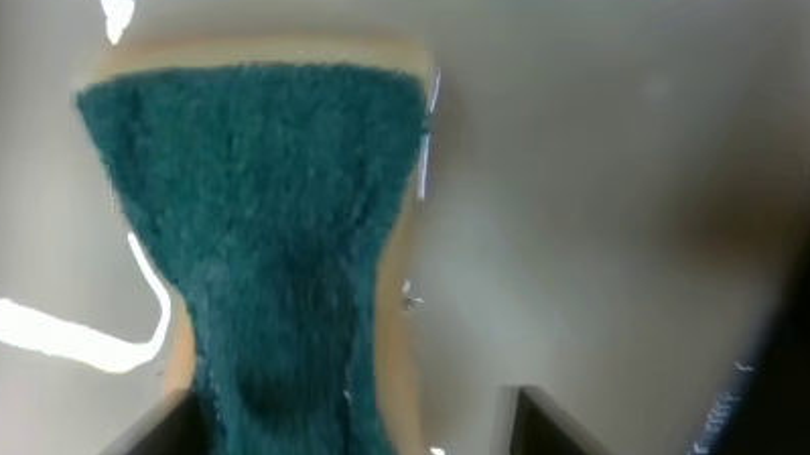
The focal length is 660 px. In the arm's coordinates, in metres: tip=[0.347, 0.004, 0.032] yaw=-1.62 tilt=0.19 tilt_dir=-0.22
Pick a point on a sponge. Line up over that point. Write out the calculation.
Sponge: at (258, 131)
Going straight down, the gripper lands at: (352, 390)
Offset right in the image: about -0.014 m
Offset up in the image: about 0.041 m
Image right, in the arm's axes = (cos(yaw), sin(yaw)) = (cos(-1.62), sin(-1.62)) = (-0.049, -0.999)
Image up, in the arm's axes = (-sin(yaw), cos(yaw)) = (0.999, -0.049)
Move = offset right * image right + offset up * image up = -0.014 * (-0.049, -0.999) + 0.041 * (0.999, -0.049) = (0.042, 0.012) m
Goal = tip + move = (0.347, 0.004) + (0.042, 0.012) = (0.389, 0.016) m
Distance to move = sqrt(0.042^2 + 0.012^2) = 0.044 m
Lined up already (within 0.02 m)? 0.044 >= 0.02, so no
